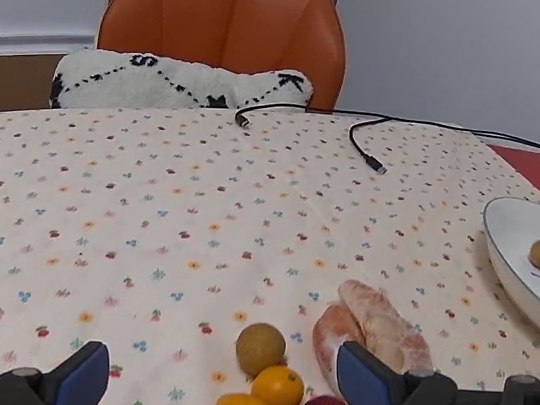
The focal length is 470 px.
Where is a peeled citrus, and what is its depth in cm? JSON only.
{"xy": [375, 330], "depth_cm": 25.0}
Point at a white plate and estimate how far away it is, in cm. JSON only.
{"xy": [514, 278], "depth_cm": 29.3}
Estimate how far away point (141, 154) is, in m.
0.406
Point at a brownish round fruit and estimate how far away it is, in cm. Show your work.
Pixel: (260, 349)
Opposite edges: (237, 359), (283, 336)
Size in pixels = sqrt((283 - 237)^2 + (359 - 336)^2) = 51 px
True size: about 2.6 cm
Distance = focal length * true size / size in pixels = 470 * 2.6 / 51 = 24.0 cm
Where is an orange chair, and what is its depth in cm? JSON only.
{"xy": [230, 19], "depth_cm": 88.3}
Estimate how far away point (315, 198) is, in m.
0.400
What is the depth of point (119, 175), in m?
0.374
